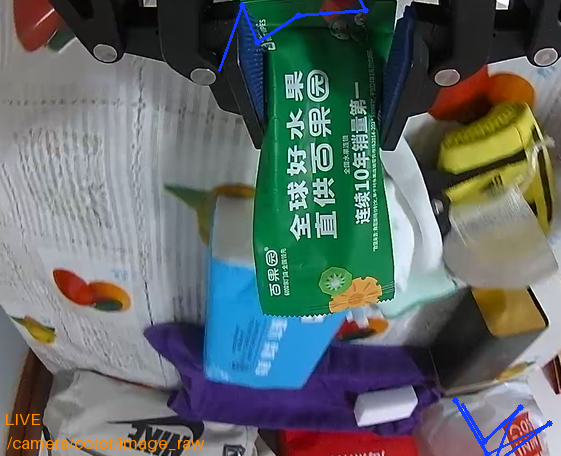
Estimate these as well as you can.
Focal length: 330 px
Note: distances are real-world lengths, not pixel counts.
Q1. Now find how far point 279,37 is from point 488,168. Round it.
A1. 14 centimetres.

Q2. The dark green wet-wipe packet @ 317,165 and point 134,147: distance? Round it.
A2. 13 centimetres.

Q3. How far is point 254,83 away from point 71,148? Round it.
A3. 15 centimetres.

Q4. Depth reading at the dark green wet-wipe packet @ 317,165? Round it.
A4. 10 centimetres.

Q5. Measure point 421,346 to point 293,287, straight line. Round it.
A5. 30 centimetres.

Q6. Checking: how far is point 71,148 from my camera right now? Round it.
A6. 18 centimetres.

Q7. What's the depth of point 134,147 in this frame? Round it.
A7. 18 centimetres.

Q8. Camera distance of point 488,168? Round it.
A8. 16 centimetres.

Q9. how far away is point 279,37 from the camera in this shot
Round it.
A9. 9 centimetres.

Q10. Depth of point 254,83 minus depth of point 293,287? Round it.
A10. -3 centimetres.

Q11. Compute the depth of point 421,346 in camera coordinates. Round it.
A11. 34 centimetres.

